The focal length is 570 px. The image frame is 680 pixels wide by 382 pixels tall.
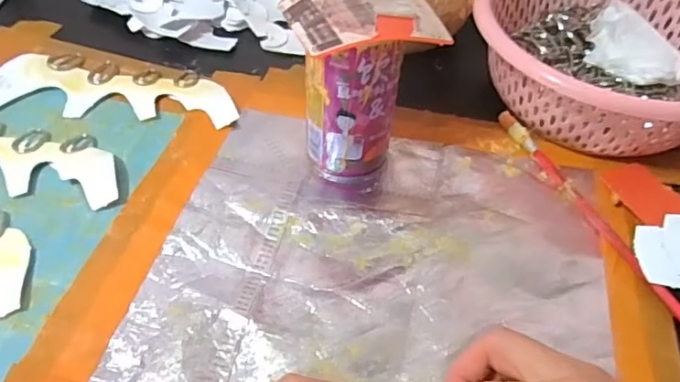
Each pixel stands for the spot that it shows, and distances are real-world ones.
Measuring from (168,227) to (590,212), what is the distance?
0.295 metres

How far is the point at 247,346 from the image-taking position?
1.062ft

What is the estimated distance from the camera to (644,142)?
0.420 meters

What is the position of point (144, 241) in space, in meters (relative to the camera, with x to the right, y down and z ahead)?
(-0.126, 0.032, 0.363)

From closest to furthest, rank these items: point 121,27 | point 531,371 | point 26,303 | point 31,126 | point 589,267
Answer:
point 531,371 → point 26,303 → point 589,267 → point 31,126 → point 121,27

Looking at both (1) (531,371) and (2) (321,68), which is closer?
(1) (531,371)

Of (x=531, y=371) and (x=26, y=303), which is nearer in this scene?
(x=531, y=371)

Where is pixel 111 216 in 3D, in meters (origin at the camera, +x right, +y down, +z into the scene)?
(-0.153, 0.017, 0.378)

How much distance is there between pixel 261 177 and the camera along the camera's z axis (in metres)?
0.411

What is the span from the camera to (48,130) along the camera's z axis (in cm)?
42.6

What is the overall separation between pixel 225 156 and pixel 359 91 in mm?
121

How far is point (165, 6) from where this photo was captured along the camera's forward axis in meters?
0.524

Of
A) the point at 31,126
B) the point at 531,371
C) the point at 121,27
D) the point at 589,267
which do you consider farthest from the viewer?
the point at 121,27

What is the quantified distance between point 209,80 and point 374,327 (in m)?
0.261

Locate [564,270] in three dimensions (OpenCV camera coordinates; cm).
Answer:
(14.7, 5.2, 37.1)

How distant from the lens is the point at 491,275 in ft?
1.193

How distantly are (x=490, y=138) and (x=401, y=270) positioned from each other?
15.6 cm

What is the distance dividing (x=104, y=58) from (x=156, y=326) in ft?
0.892

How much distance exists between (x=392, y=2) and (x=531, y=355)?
22.1 cm

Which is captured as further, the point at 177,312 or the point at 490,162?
the point at 490,162

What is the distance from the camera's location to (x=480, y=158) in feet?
1.445

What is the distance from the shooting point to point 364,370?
321mm

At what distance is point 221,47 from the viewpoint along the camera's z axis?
51.3 cm
